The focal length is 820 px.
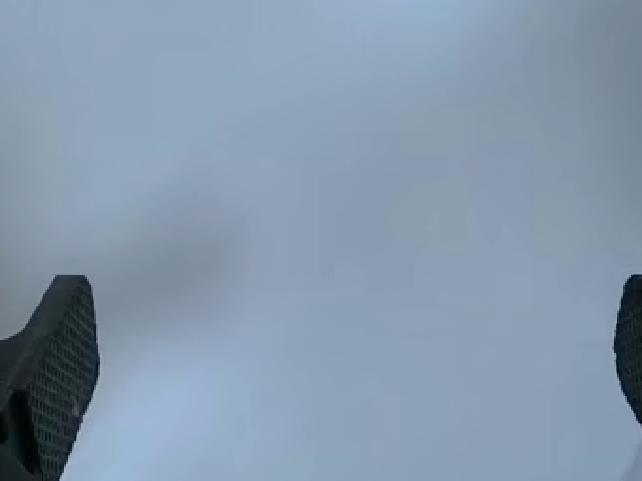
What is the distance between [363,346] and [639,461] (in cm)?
17.8

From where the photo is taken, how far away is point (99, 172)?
0.311 meters

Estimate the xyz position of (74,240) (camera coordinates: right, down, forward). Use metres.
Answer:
(-0.093, 0.000, 0.307)

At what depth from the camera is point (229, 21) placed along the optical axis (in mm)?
335

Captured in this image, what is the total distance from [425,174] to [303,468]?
14.3cm

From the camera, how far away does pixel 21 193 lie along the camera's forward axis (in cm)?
29.8

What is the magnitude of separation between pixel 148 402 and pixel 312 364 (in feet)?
0.239

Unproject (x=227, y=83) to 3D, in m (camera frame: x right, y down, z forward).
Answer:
(-0.038, -0.064, 0.334)

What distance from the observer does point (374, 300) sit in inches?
14.41

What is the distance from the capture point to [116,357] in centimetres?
31.5

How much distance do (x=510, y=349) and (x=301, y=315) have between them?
0.367 feet

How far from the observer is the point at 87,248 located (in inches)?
12.19

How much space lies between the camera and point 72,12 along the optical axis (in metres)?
0.306

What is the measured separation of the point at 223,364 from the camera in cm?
33.6

